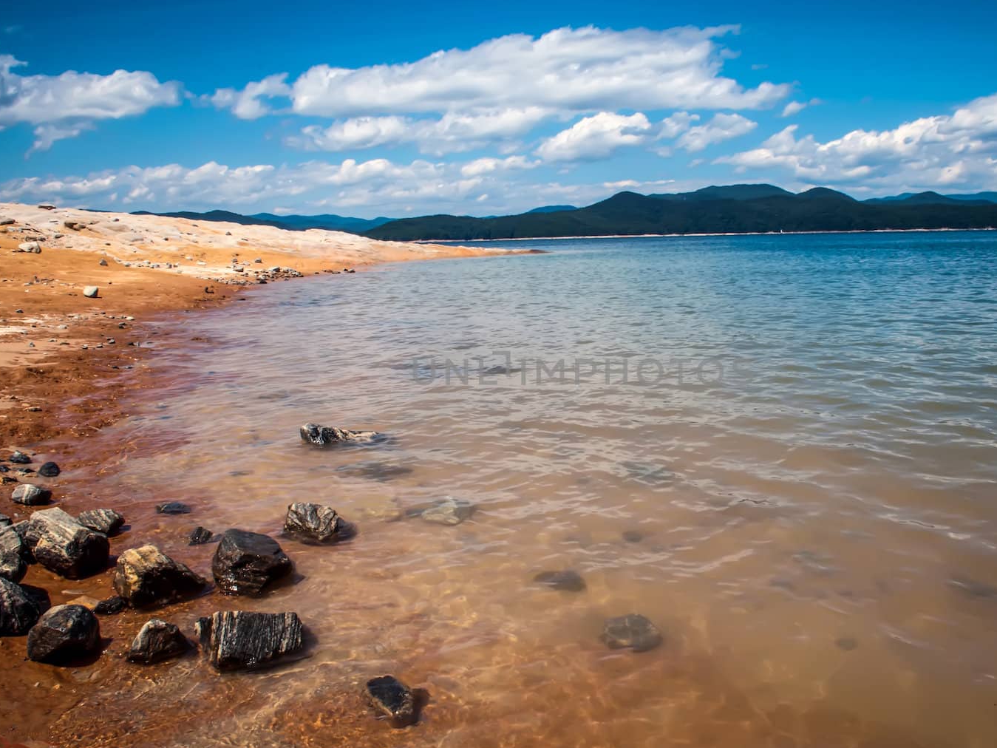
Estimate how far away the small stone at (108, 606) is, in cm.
468.0
